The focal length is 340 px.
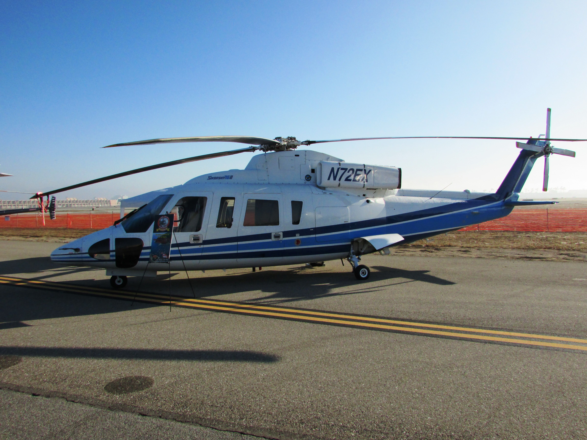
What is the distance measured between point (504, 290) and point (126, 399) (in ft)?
26.4

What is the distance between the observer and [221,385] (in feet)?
12.6

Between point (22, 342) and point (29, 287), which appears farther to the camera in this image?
point (29, 287)

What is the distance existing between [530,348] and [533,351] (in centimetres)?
11

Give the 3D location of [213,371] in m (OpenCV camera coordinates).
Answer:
(-0.97, 1.85, 4.17)

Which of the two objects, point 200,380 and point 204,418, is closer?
point 204,418

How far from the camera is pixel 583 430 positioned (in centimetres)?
299

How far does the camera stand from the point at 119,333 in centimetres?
552

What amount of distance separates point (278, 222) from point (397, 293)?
348cm

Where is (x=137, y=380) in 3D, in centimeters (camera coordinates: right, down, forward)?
(-182, 187, 397)

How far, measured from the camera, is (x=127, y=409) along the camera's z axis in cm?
339

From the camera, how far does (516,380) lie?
3889mm

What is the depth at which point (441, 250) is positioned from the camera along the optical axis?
51.1 ft

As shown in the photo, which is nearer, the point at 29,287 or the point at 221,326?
the point at 221,326

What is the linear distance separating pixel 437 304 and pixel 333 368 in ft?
12.0

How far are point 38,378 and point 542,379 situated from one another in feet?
19.3

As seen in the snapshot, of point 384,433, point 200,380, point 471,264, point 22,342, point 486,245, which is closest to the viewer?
point 384,433

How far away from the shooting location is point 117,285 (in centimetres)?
862

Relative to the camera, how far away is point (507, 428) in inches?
120

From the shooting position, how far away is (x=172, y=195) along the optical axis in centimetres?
859

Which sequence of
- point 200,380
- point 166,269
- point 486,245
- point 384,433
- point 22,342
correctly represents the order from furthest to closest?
1. point 486,245
2. point 166,269
3. point 22,342
4. point 200,380
5. point 384,433

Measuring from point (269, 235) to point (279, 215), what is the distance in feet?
1.95

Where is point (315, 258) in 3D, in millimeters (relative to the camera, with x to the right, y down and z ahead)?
(621, 1089, 9648)
